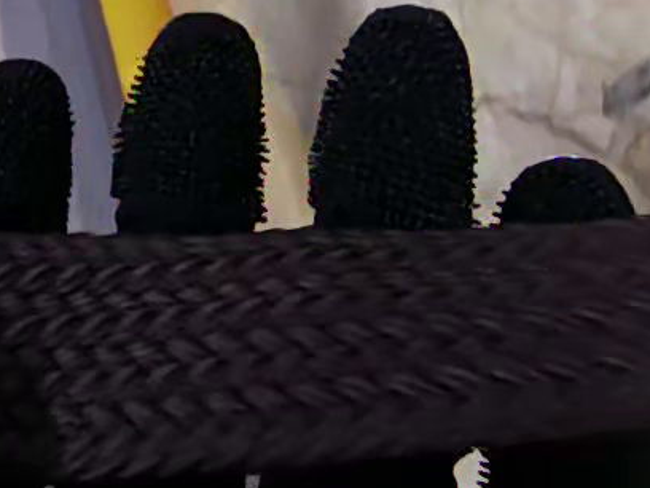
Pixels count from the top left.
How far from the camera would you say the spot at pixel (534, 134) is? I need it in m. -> About 0.277 meters from the camera.
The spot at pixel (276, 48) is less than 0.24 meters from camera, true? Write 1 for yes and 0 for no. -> 0
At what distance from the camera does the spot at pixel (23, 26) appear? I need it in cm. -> The depth is 66.1 centimeters.
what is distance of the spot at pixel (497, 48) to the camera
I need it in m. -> The depth is 0.286 meters.
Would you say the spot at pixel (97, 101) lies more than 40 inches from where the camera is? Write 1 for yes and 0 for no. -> 0
